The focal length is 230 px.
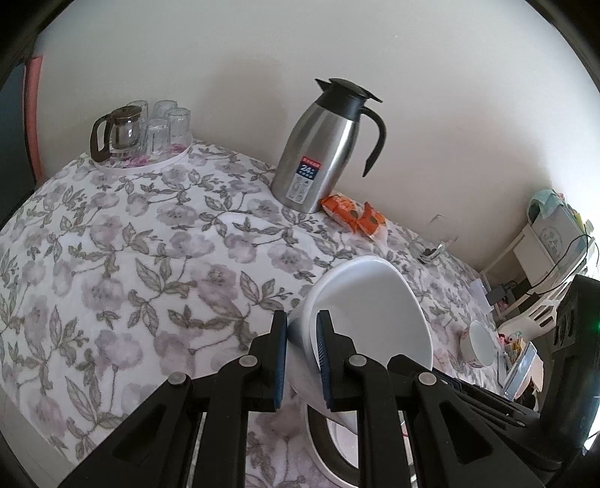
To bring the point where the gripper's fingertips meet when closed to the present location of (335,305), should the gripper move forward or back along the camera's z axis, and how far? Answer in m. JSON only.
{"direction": "forward", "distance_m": 0.053}

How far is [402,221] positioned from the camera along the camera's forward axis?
2.091 ft

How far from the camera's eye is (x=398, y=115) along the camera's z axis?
43.8cm

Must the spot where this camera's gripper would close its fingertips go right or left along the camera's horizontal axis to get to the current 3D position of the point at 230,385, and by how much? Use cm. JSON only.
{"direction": "left", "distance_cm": 2.2}

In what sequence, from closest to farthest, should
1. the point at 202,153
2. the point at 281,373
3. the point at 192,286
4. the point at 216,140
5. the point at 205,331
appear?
the point at 281,373 → the point at 205,331 → the point at 192,286 → the point at 202,153 → the point at 216,140

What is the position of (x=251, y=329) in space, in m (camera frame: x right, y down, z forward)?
(-0.061, 0.090, 0.279)

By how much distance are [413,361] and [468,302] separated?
1.817ft

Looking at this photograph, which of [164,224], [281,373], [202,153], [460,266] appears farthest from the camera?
[460,266]

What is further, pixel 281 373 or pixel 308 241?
pixel 308 241

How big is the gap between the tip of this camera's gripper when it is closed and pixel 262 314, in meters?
0.18

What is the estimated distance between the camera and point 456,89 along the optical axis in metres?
0.35

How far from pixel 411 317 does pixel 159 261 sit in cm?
31.1

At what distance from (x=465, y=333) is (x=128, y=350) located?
57.2cm

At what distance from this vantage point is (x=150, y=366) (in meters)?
0.20

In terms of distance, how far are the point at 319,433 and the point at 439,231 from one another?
0.48 metres

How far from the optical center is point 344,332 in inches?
7.25

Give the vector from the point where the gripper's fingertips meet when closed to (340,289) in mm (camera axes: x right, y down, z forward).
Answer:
(31, -12, 37)

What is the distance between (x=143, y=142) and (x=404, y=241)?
667 mm

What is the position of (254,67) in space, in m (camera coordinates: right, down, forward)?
(-0.107, -0.452, 0.399)

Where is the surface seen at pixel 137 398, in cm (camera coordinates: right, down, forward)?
(-17.6, 15.3, 17.0)

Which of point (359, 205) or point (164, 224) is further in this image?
point (359, 205)

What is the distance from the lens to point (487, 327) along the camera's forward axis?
48.8 cm

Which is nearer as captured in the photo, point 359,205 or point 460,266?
point 359,205

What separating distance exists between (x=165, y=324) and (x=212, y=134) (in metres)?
0.51

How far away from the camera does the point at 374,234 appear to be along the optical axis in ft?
1.56

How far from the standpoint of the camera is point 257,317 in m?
0.29

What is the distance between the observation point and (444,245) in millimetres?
445
